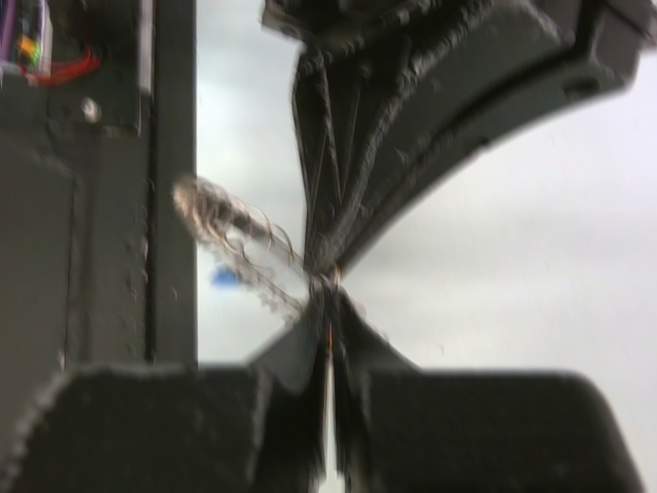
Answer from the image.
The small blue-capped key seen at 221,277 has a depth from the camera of 37 centimetres.
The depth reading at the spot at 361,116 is 13 centimetres.
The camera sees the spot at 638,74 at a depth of 61 centimetres.
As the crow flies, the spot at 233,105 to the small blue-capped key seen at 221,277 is 17 centimetres.
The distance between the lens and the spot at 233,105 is 40 centimetres.
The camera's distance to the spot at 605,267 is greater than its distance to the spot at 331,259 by 37 centimetres.
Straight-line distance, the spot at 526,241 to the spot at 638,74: 37 centimetres.
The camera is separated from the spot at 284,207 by 40 centimetres.
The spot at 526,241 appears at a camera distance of 49 centimetres.
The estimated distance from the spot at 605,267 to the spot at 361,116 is 53 centimetres.
